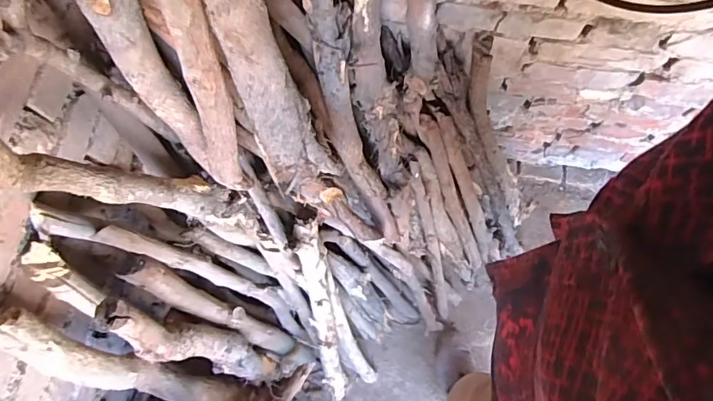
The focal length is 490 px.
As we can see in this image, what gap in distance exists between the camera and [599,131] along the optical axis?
1.119 meters

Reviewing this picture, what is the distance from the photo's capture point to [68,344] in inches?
23.64

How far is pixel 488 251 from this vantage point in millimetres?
1207

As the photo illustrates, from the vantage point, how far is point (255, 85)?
547 millimetres

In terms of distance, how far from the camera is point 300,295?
983 mm

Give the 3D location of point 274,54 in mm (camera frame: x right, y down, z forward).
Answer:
(-91, -162, 534)

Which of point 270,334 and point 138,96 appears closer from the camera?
point 138,96

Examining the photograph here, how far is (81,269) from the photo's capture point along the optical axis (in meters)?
0.705

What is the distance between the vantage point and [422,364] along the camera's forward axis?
46.54 inches

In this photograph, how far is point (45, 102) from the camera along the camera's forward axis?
0.596 metres

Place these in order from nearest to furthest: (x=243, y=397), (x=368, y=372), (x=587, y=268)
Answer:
(x=587, y=268) → (x=243, y=397) → (x=368, y=372)

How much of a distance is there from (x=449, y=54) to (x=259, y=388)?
2.408 feet

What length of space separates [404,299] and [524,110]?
510 millimetres

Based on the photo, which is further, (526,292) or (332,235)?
(332,235)

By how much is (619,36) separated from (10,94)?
0.871 meters

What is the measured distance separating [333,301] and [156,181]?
45.0 cm

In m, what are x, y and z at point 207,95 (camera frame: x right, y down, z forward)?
(-0.166, -0.117, 0.537)

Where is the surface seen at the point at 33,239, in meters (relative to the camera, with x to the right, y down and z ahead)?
(-0.393, 0.047, 0.588)

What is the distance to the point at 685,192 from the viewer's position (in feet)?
0.645

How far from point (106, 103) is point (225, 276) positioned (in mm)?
362

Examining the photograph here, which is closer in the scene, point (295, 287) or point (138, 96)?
point (138, 96)

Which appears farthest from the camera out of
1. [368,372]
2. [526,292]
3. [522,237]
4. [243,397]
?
[522,237]

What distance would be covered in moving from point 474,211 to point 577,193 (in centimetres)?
38.9
